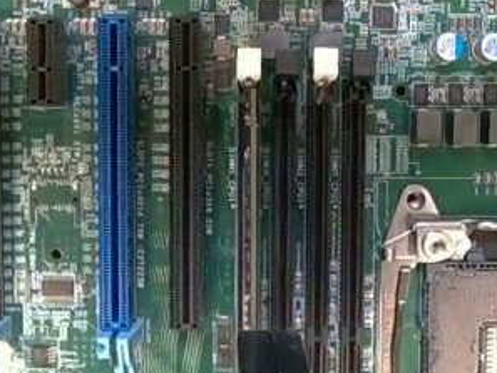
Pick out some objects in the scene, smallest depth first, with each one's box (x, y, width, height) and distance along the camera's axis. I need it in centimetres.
white plastic connector: [313, 47, 27, 38]; 17.6 cm
white plastic connector: [236, 47, 27, 38]; 17.7 cm
black expansion slot: [25, 17, 42, 90]; 18.9 cm
blue expansion slot: [97, 15, 39, 321]; 19.0 cm
black expansion slot: [169, 17, 37, 313]; 19.1 cm
black memory slot: [269, 74, 29, 257]; 19.3 cm

